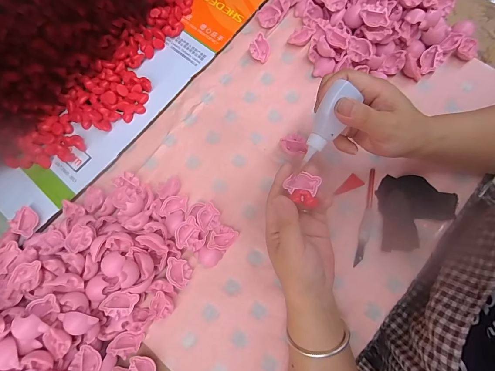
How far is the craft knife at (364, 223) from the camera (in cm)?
34.4
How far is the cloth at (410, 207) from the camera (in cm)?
33.8
